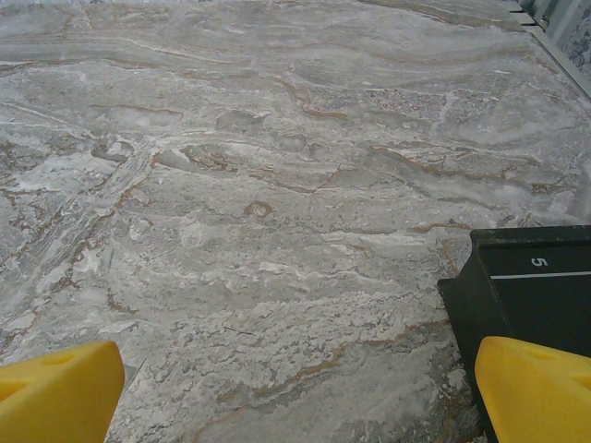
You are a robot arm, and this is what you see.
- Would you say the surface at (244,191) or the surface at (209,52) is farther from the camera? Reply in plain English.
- Out of the surface at (244,191) and the surface at (209,52), the one further from the camera is the surface at (209,52).
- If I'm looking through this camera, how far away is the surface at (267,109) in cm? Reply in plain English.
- The camera is separated from the surface at (267,109) by 24.8 cm.
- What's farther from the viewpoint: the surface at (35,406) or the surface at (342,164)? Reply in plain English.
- Between the surface at (35,406) and the surface at (342,164), the object deeper in the scene is the surface at (342,164).
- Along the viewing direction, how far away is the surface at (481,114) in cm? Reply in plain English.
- The camera is separated from the surface at (481,114) by 24.5 cm.
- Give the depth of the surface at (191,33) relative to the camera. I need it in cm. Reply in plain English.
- The surface at (191,33) sits 31.2 cm from the camera.
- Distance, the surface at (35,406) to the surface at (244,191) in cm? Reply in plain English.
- The Euclidean distance from the surface at (35,406) to the surface at (244,191) measures 14.8 cm.
